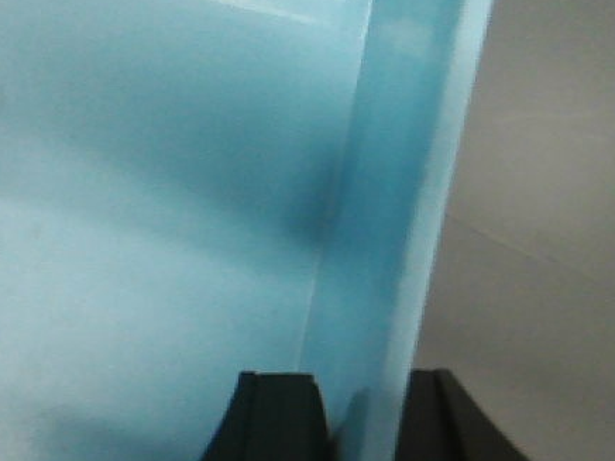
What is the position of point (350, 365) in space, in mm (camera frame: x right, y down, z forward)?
(7, 23, 118)

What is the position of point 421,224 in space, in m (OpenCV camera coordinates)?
(0.017, -0.001, 0.103)

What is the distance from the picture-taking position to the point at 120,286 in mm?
176

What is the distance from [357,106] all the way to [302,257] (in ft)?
0.138

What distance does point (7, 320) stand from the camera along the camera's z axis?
0.575 feet

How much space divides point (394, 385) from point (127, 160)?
10.9cm

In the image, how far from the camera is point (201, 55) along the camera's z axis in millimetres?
179

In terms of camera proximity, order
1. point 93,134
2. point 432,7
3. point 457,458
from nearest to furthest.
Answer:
point 457,458, point 432,7, point 93,134

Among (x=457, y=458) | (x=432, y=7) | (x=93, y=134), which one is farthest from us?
(x=93, y=134)

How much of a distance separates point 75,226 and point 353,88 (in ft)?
0.261

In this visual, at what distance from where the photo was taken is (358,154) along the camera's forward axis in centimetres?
17.0

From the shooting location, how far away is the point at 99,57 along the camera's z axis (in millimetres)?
175

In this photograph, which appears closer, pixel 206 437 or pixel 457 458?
pixel 457 458

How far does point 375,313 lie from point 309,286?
6.9 centimetres

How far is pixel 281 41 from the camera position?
0.602ft

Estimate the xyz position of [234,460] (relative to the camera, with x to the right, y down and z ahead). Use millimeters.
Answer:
(-9, 28, 86)

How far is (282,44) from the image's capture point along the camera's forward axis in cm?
18.4

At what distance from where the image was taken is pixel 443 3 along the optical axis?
0.384 feet

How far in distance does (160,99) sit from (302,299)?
0.063m

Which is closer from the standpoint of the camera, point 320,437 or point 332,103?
point 320,437

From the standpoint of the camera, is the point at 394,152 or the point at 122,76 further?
the point at 122,76

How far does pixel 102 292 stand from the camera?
17.6 centimetres

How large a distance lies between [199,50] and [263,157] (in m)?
0.031
